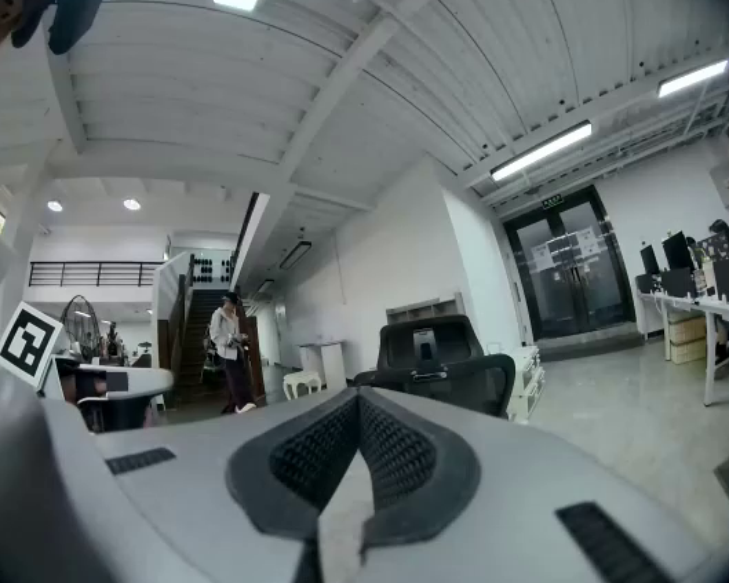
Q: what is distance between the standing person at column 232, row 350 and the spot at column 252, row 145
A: 2.21 metres
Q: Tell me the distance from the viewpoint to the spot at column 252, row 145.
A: 1.49 metres
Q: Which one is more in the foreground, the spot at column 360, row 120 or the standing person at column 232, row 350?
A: the spot at column 360, row 120
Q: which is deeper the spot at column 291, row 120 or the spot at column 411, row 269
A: the spot at column 411, row 269
